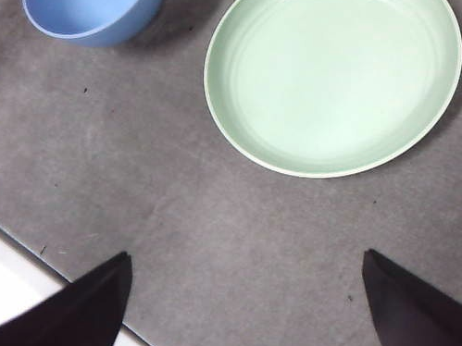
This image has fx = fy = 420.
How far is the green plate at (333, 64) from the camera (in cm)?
33.4
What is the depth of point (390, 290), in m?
0.102
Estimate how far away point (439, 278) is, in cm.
28.6
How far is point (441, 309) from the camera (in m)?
0.087
